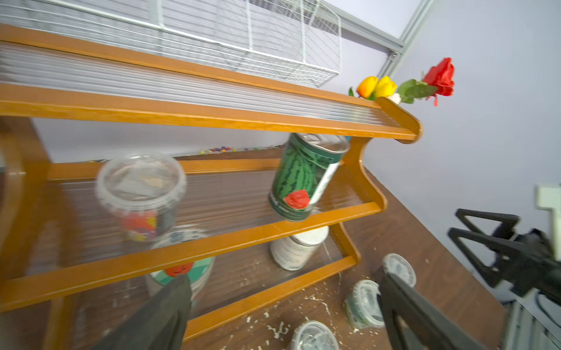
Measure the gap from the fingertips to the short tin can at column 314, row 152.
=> 15.0 centimetres.
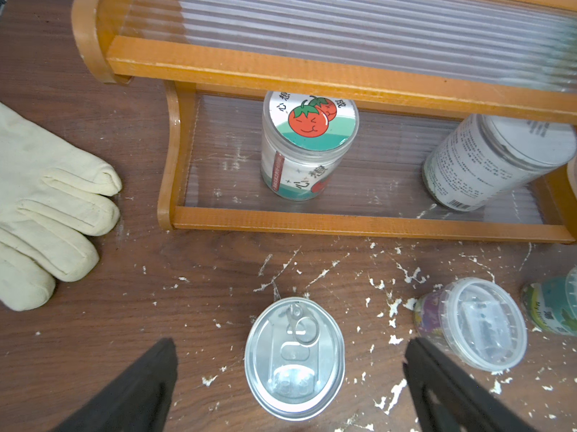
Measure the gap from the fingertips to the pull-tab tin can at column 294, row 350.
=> 9.8 centimetres.
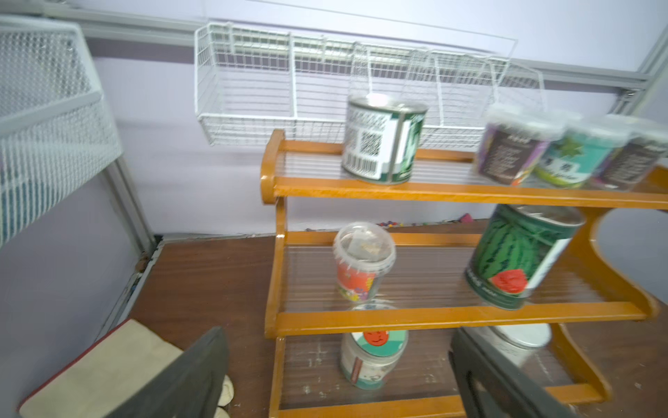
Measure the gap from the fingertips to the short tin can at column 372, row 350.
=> 22.8 centimetres.
